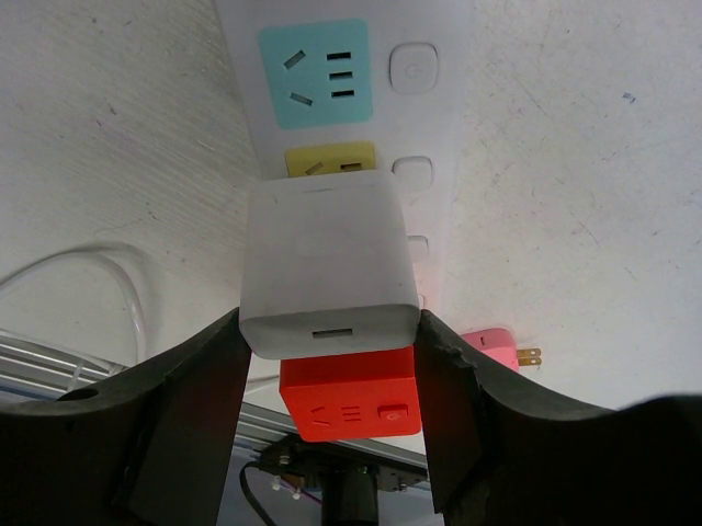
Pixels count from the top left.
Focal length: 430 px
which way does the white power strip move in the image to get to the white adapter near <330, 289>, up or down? down
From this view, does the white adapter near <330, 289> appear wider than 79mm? no
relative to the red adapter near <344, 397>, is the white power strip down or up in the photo up
